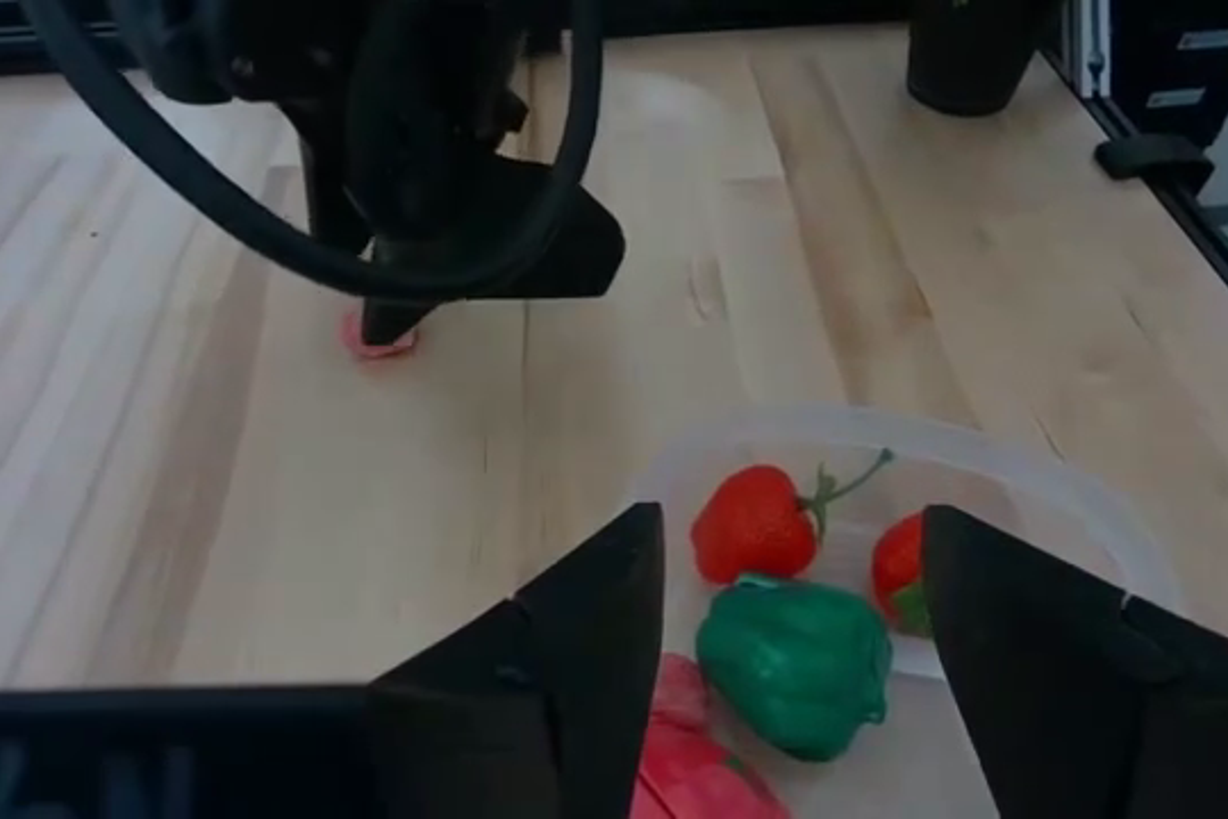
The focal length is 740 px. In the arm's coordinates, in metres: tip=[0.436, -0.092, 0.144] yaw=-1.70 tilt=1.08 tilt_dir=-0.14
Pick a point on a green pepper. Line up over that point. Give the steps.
Green pepper: at (787, 660)
Going straight down, the gripper lands at: (758, 763)
Offset right in the picture: about 0.008 m
Offset up in the picture: about 0.023 m
Picture right, in the arm's axes = (cos(yaw), sin(yaw)) = (cos(-1.70), sin(-1.70)) = (-0.129, -0.992)
Picture up, in the arm's axes = (-sin(yaw), cos(yaw)) = (0.992, -0.129)
Move = offset right * picture right + offset up * picture up = 0.008 * (-0.129, -0.992) + 0.023 * (0.992, -0.129) = (0.022, -0.011) m
Goal = tip + move = (0.436, -0.092) + (0.022, -0.011) = (0.458, -0.103) m
Distance to move = sqrt(0.022^2 + (-0.011)^2) = 0.025 m
Lined up before the move (within 0.02 m)? 0.025 >= 0.02, so no
